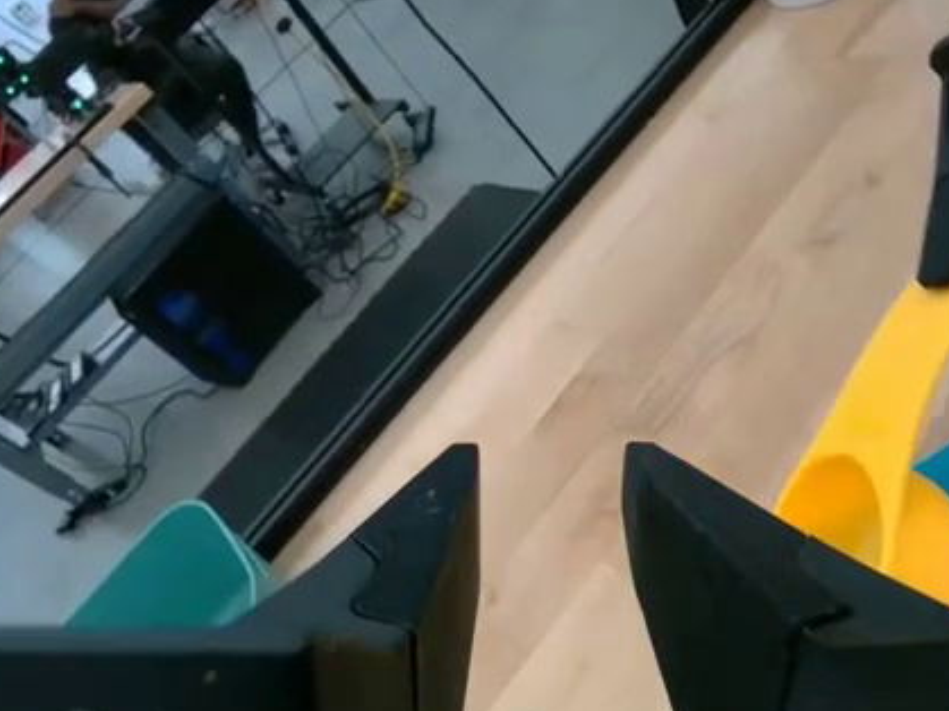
Measure the sideways offset of the smooth yellow plastic measuring cup from the jaws. No need to be exact.
91 millimetres to the right

How far should I advance the hand so its fingertips are level with the smooth yellow plastic measuring cup? No need to be exact.
Around 74 millimetres

